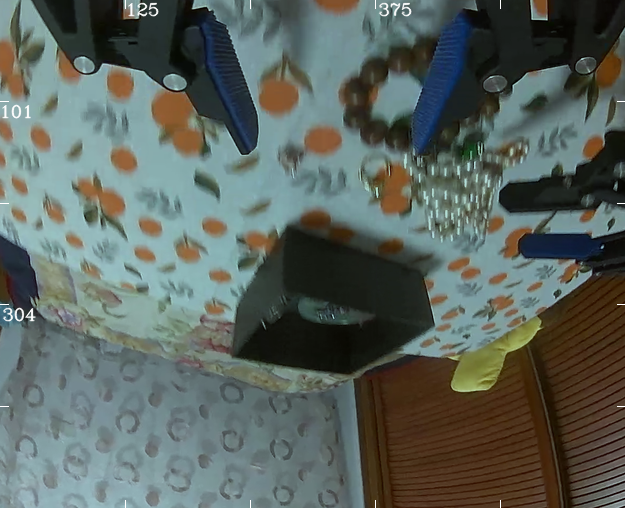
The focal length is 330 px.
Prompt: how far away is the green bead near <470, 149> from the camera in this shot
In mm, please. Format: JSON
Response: {"estimate_mm": 173}

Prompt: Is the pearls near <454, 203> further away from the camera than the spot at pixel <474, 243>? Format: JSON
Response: {"estimate": false}

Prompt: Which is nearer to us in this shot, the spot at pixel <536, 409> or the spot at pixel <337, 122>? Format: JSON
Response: {"estimate": "spot at pixel <337, 122>"}

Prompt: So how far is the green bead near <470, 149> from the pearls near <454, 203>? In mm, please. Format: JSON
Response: {"estimate_mm": 38}

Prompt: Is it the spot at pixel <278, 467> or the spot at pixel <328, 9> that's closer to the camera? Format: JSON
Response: {"estimate": "spot at pixel <328, 9>"}

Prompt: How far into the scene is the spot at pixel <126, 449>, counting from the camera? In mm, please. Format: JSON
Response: {"estimate_mm": 1410}

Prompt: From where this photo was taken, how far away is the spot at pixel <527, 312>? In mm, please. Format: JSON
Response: {"estimate_mm": 369}

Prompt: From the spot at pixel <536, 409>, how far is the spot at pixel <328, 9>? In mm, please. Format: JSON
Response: {"estimate_mm": 956}

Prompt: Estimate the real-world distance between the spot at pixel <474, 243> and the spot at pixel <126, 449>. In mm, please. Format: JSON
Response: {"estimate_mm": 2042}

